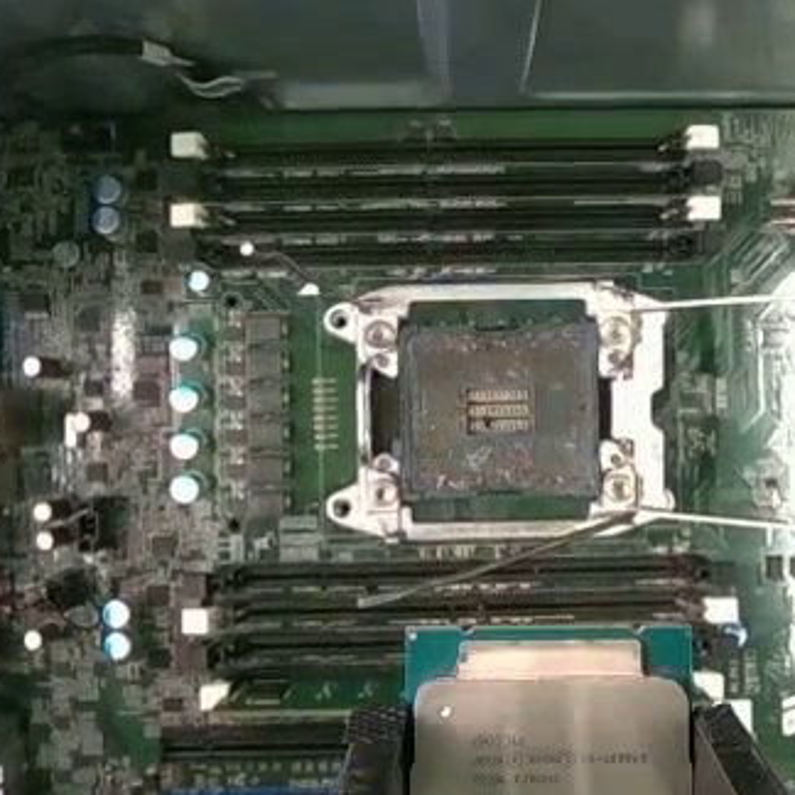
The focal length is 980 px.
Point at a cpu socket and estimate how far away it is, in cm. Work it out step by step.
Position in the image: (504, 398)
Endpoints: (358, 412), (652, 409)
Size in the image = sqrt((652 - 358)^2 + (412 - 409)^2) = 294 px
Physical size ≈ 8.6 cm
Distance from the camera = focal length * physical size / size in the image = 980 * 8.6 / 294 = 28.7 cm
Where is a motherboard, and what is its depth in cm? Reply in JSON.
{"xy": [330, 361], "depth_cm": 29.0}
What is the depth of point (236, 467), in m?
0.288
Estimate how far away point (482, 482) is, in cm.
28.8
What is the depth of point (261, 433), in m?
0.285
